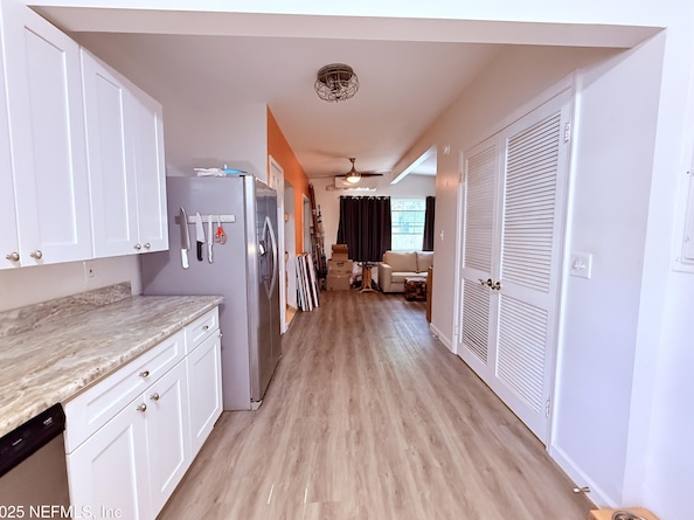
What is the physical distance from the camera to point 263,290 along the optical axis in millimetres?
2295

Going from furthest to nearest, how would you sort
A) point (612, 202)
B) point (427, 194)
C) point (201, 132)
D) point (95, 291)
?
1. point (427, 194)
2. point (201, 132)
3. point (95, 291)
4. point (612, 202)

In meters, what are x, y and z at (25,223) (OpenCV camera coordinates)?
(-1.09, -0.12, 1.04)

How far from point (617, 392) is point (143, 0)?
8.15 feet

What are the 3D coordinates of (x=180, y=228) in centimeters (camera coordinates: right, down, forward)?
(-112, -21, 204)

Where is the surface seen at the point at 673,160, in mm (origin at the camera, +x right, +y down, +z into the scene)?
(1264, -385, 1156)

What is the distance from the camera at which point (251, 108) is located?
2.96 metres

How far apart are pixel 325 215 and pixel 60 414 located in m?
6.68

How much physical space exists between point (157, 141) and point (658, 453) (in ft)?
9.46

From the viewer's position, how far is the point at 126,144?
1.52 m

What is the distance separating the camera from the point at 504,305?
2.23 m

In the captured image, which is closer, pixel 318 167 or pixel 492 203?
pixel 492 203

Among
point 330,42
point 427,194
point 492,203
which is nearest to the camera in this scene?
point 330,42

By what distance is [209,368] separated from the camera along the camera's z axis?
6.06 ft

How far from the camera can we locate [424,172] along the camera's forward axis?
268 inches

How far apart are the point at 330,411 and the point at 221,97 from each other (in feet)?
9.39

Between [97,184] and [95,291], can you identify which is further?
[95,291]

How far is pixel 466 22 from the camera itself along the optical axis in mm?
1166

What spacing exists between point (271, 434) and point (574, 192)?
226cm

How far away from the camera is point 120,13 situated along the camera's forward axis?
1131 millimetres

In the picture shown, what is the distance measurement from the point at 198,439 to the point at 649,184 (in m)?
2.44

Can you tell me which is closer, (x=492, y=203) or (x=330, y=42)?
(x=330, y=42)

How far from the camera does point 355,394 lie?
7.93 feet
